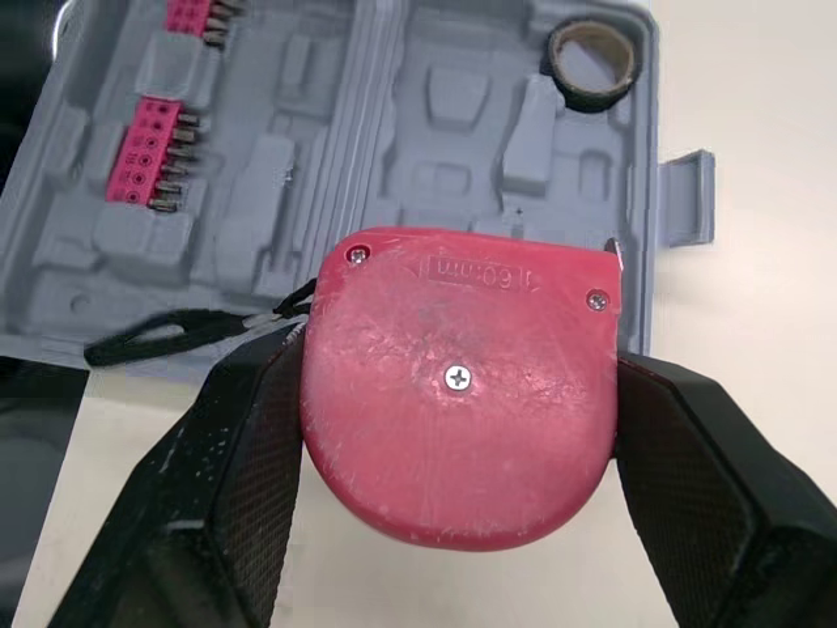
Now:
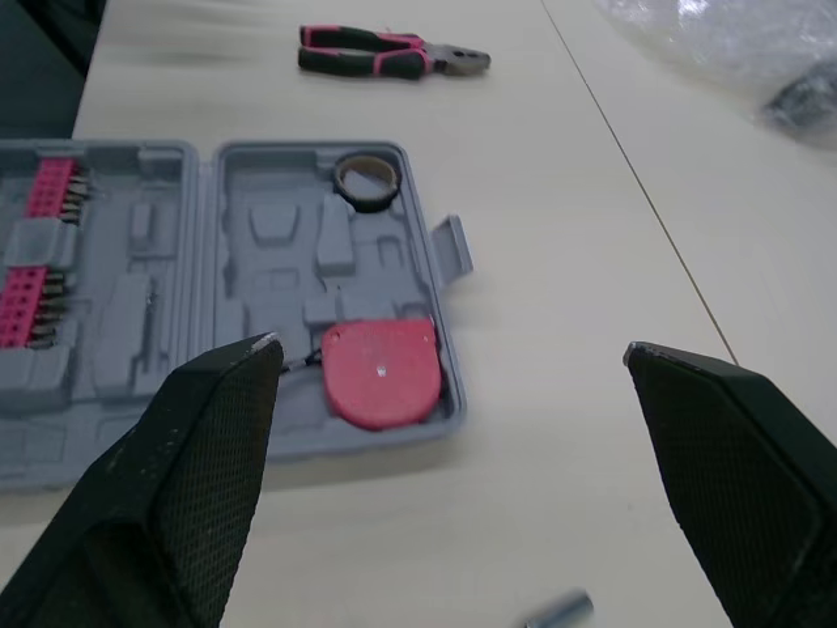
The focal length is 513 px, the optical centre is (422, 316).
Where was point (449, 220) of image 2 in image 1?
[699, 157]
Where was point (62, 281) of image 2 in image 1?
[195, 126]
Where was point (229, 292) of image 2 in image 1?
[384, 185]
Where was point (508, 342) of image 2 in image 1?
[712, 335]
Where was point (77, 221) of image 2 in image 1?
[222, 46]
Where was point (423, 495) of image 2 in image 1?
hidden
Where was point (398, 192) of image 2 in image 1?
[629, 91]
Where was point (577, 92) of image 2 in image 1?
out of view
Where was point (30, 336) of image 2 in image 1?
[154, 192]
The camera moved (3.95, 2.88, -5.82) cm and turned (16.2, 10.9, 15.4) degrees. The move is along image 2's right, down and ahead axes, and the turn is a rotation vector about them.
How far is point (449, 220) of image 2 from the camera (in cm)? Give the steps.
Match in image 1: (699, 157)
Lens distortion: small
With the camera's turn undone = (699, 157) rotated by (-16.2, -10.9, -15.4) degrees = (546, 265)
Parallax in x = 546 - 449 = 97 px
Pixels from centre = 546 - 422 = 124 px
Depth = (focal length × move right - pixels from centre × move ahead) / parallax = (513 × 3.95 - 124 × (-5.82)) / 97 = (2026.35 - (-721.68)) / 97 = 2748.03 / 97 = 28.3 cm
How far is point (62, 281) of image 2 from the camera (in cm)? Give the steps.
Match in image 1: (195, 126)
Lens distortion: small
With the camera's turn undone = (195, 126) rotated by (-16.2, -10.9, -15.4) degrees = (54, 349)
Parallax in y = 349 - 281 = 68 px
Pixels from centre = 349 - 316 = 33 px
Depth = (focal length × move down - pixels from centre × move ahead) / parallax = (513 × 2.88 - 33 × (-5.82)) / 68 = (1477.44 - (-192.06)) / 68 = 1669.5 / 68 = 24.6 cm
